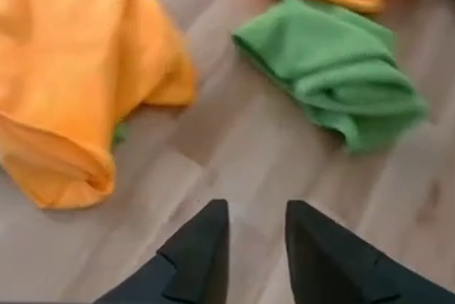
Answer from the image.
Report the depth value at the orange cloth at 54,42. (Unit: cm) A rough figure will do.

about 32 cm

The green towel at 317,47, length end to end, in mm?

about 164 mm

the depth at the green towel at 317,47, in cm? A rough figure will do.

about 37 cm

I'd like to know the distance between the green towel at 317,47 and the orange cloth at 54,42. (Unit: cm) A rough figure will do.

about 22 cm

